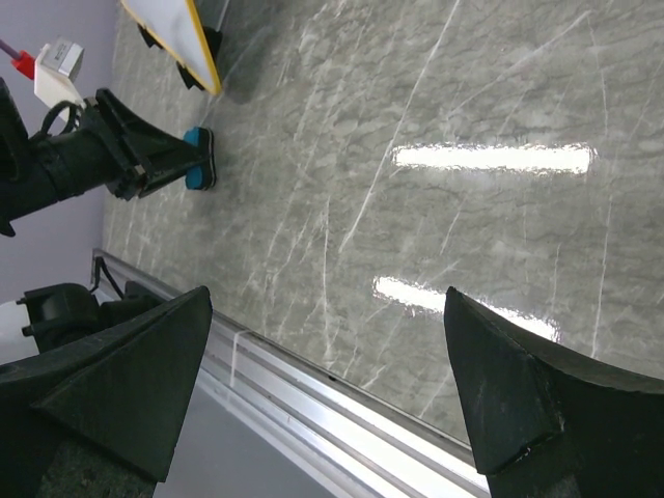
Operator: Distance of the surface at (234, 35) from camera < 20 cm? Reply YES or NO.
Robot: NO
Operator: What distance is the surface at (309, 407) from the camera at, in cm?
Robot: 37 cm
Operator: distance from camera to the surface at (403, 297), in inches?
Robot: 12 in
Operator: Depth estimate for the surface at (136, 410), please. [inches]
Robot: 4 in
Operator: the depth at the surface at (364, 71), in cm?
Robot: 32 cm
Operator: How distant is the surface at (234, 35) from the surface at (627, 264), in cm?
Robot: 44 cm
